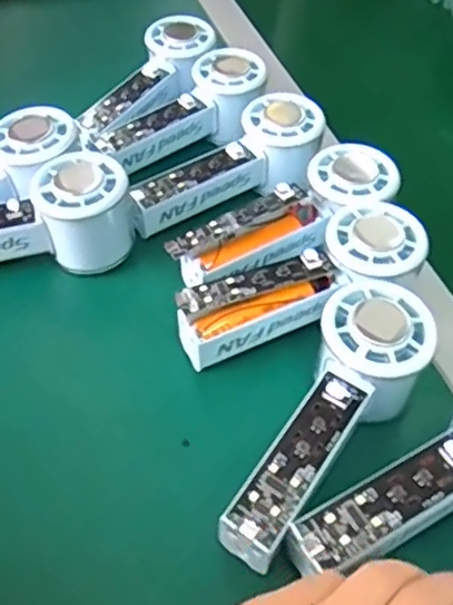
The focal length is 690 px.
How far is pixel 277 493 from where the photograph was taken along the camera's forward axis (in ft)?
1.06

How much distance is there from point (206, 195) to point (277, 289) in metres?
0.11

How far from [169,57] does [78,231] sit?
21.3cm

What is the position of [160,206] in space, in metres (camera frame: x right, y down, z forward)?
(-0.044, -0.064, 0.453)

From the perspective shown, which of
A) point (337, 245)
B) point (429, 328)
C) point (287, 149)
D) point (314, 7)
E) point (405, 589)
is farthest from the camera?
point (314, 7)

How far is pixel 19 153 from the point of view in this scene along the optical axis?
0.43 meters

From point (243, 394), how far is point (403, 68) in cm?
106.2

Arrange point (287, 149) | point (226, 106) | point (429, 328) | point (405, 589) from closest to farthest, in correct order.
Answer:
point (405, 589), point (429, 328), point (287, 149), point (226, 106)

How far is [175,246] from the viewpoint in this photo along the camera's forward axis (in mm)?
421

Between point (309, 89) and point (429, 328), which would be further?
point (309, 89)

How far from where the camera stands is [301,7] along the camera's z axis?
51.87 inches

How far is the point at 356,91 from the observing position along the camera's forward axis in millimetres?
1386

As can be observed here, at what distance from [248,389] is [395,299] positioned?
15.2 cm

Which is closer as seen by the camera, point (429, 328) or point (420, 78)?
point (429, 328)

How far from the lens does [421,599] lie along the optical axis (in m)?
0.27

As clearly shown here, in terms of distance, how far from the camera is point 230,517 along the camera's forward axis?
1.032 feet

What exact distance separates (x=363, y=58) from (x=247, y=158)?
39.42 inches

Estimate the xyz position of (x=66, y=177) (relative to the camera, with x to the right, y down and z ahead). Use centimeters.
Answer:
(-9.9, -7.7, 41.5)

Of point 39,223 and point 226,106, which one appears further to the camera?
point 226,106

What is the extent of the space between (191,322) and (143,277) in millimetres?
80

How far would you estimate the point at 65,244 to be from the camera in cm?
42.3

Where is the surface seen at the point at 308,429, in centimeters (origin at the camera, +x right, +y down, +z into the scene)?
(3.9, 6.0, 33.9)

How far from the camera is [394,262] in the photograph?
39.2 cm
